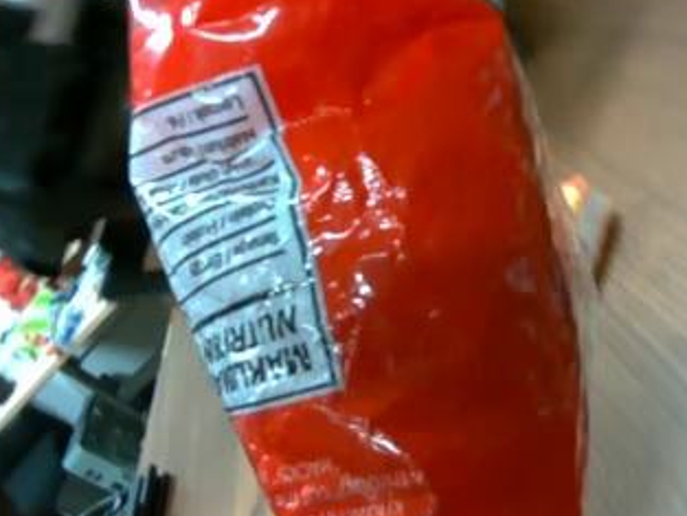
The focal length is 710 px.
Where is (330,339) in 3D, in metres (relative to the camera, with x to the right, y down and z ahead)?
(-0.001, 0.007, 0.060)

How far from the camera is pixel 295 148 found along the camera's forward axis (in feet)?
0.204

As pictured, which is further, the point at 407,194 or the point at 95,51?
the point at 95,51

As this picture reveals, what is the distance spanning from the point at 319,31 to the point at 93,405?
2524mm

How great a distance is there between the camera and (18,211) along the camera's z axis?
0.195 metres

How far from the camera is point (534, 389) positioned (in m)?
0.060

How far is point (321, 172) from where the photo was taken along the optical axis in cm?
6.1

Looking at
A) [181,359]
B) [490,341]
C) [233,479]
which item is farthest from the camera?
[181,359]

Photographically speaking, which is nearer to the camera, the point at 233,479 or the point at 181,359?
the point at 233,479

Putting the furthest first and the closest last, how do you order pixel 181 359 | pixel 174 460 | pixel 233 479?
pixel 181 359 > pixel 174 460 > pixel 233 479

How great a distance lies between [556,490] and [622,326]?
0.262 metres

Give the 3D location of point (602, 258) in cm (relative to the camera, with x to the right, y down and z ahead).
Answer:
(12.9, 0.0, 34.3)

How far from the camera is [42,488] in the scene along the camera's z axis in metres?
2.423

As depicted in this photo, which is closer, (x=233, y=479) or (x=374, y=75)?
(x=374, y=75)

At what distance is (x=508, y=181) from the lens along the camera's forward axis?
6.2 centimetres

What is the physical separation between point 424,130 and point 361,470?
2.9 centimetres

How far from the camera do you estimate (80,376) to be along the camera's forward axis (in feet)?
8.054

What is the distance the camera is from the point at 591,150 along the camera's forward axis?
417 mm

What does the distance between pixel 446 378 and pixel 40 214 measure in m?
0.164

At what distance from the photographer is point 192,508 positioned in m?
0.519

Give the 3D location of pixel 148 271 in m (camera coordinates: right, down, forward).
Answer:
(-0.079, 0.006, 0.305)

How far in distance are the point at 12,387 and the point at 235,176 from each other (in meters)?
2.616
